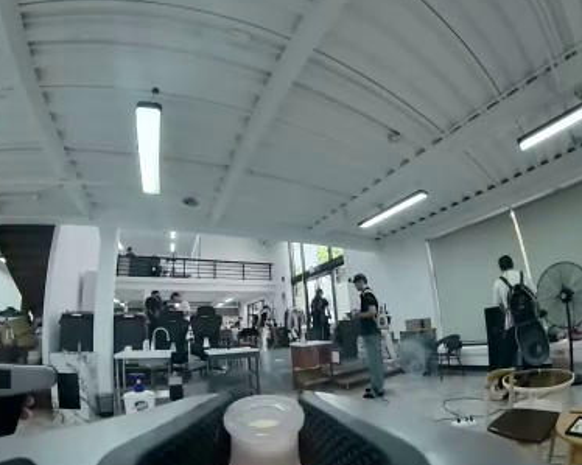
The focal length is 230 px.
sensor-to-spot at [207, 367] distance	3.36 meters
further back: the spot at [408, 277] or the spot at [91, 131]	the spot at [408, 277]
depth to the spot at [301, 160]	3.23 meters
